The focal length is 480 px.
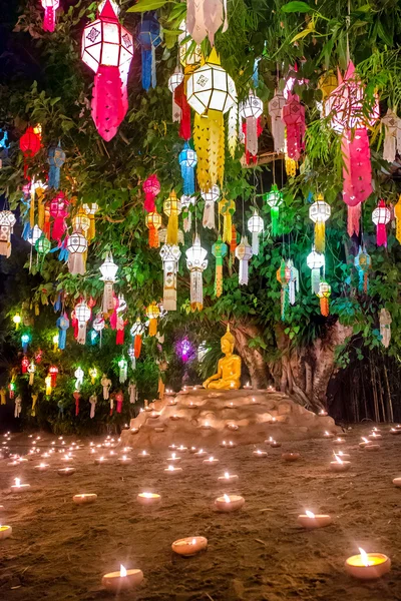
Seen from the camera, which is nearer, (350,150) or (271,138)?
(350,150)

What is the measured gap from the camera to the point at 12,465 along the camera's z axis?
241 inches

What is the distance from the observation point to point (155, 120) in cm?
495

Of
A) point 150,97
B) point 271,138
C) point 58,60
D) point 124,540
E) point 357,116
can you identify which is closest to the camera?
point 124,540

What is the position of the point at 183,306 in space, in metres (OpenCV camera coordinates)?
(-0.31, 0.10, 9.07)

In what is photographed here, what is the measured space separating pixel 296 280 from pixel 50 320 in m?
10.7

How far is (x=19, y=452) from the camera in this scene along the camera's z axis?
34.7 feet

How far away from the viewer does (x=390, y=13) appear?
7.22 feet

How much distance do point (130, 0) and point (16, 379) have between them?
48.7ft

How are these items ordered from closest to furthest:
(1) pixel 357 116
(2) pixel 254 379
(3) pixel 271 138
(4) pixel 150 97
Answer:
(1) pixel 357 116
(4) pixel 150 97
(3) pixel 271 138
(2) pixel 254 379

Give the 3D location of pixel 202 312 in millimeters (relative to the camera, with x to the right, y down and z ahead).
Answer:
(28, 217, 9086)

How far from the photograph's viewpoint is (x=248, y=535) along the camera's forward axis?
2.23m

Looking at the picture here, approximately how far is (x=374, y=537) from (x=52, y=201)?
5274 mm

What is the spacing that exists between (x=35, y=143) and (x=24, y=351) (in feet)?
39.8

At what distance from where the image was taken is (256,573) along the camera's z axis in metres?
1.79

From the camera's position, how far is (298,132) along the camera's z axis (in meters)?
3.62

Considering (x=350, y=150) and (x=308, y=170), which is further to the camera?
(x=308, y=170)

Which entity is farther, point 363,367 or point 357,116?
point 363,367

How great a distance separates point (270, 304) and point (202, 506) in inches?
238

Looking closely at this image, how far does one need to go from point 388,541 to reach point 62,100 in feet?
17.9

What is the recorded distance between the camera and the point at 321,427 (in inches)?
285

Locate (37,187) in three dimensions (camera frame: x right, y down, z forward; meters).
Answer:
(-2.05, -1.42, 6.06)

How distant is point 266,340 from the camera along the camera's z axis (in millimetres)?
9234
